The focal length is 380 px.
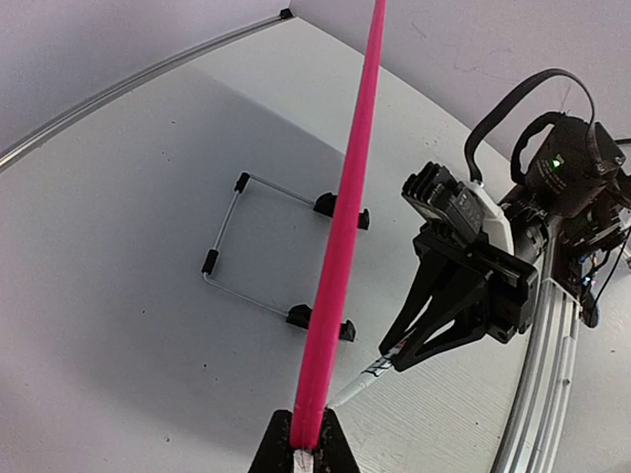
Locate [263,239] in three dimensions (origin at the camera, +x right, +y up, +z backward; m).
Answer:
(-0.061, -0.003, -0.438)

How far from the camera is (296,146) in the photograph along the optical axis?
1.763ft

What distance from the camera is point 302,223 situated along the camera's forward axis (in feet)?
1.54

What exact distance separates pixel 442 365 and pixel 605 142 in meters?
0.31

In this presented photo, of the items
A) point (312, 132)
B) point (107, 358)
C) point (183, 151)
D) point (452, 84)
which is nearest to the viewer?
point (107, 358)

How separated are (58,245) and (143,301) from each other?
0.394 feet

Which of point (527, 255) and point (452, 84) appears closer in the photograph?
point (527, 255)

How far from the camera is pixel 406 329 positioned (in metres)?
0.26

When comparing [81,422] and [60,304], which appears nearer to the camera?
[81,422]

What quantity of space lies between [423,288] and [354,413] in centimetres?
18.1

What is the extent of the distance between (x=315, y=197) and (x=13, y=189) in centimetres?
39.5

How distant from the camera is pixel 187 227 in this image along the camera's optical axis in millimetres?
414

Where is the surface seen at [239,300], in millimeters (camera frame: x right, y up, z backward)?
(-80, -67, -389)

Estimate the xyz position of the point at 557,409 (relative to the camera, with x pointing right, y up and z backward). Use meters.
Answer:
(0.351, -0.251, -0.428)

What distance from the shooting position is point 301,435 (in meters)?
0.07

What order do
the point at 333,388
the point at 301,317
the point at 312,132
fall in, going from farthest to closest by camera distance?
the point at 312,132, the point at 301,317, the point at 333,388

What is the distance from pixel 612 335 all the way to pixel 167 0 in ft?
3.27

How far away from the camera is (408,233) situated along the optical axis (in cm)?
51.7

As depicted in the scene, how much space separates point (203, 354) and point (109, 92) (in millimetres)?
417

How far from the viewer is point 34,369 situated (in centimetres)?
27.6

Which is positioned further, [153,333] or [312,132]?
[312,132]

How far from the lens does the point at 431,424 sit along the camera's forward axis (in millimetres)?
378

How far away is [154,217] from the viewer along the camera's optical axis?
406mm
